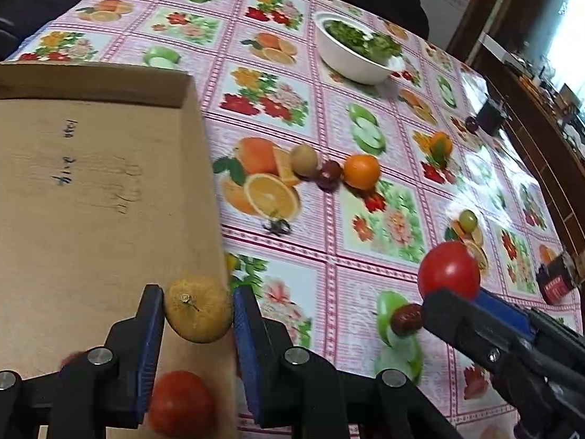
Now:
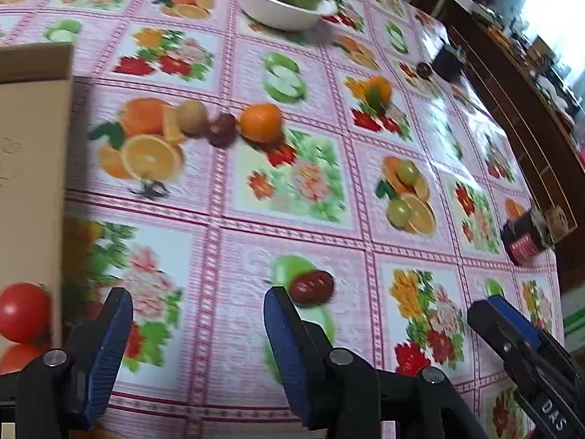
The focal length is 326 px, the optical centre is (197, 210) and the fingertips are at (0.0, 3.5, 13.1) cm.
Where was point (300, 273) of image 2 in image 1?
[397, 307]
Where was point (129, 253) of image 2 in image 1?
[264, 284]
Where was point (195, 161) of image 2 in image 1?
[308, 202]
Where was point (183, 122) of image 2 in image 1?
[296, 165]
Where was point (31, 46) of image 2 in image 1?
[145, 69]
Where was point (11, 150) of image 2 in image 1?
[131, 171]
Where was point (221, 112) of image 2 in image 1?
[324, 159]
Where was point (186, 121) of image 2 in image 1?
[299, 164]
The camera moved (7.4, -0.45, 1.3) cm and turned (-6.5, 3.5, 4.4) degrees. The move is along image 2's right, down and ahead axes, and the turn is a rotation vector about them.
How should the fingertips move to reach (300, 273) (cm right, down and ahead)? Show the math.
In image 1: (397, 307)
Lens distortion: too large to triangulate
Depth ≈ 19.5 cm
Right of the camera ≈ 6.5 cm
Down from the camera ≈ 3.9 cm
From the fingertips = (right, down, depth) − fingertips = (6.5, 3.9, 19.5) − (0.0, 3.5, 13.1) = (6.5, 0.4, 6.4) cm
Between the fingers? no
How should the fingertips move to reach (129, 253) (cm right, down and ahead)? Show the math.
In image 1: (264, 284)
Lens distortion: small
Corrected for the turn = (264, 284) rotated by (6.5, -3.5, -4.4) degrees = (246, 241)
Disparity in x = 246 − 129 = 117 px
Pixels from centre = 246 − 197 = 49 px
Depth = (focal length × move right − pixels from centre × move ahead) / disparity = (326 × 7.4 − 49 × 1.3) / 117 = (2412.4 − 63.7) / 117 = 2348.7 / 117 = 20.1 cm
Right of the camera = (x − centre x) × depth / focal length = (129 − 197) × 20.1 / 326 = -4.2 cm
Down from the camera = (y − centre y) × depth / focal length = (253 − 210) × 20.1 / 326 = 2.7 cm
From the fingertips = (right, down, depth) − fingertips = (-4.2, 2.7, 20.1) − (0.0, 3.5, 13.1) = (-4.2, -0.8, 7.0) cm
Between the fingers? no
